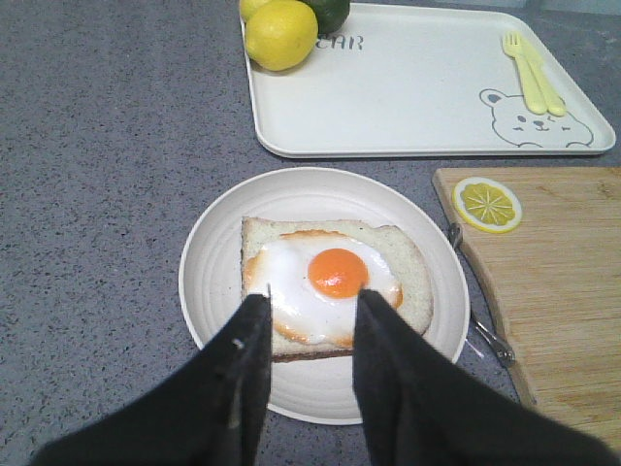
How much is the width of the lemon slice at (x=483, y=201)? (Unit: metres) 0.058 m.
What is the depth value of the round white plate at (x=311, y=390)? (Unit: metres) 0.299 m.
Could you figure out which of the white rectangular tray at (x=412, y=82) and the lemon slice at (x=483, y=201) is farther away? The white rectangular tray.
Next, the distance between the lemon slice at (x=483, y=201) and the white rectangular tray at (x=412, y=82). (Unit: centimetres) 19.0 cm.
